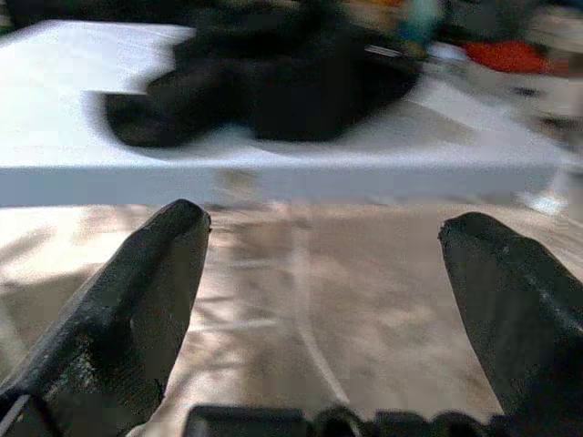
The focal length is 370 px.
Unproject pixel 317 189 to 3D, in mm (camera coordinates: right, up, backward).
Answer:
(24, 25, -360)

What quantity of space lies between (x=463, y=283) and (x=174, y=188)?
0.288 meters

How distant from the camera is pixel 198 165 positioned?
33.4 centimetres

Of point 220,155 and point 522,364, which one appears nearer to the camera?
point 522,364

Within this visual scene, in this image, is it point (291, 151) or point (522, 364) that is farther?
point (291, 151)

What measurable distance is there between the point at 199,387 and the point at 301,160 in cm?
76.9

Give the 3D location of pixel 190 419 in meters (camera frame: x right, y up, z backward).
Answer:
(-0.014, -0.027, -0.050)

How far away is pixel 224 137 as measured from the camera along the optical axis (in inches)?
14.90

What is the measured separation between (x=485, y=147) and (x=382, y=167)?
6.61 inches

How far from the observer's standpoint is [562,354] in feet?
0.200

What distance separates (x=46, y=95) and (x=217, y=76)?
290 mm

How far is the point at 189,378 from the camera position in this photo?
93.0 cm

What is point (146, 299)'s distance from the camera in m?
0.063

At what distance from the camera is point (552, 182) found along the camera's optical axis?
41.9 centimetres

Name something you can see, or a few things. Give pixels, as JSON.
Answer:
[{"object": "black clothing", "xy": [273, 86]}]

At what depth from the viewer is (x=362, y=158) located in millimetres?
385

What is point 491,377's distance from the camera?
79 millimetres

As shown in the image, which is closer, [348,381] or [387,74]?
[387,74]
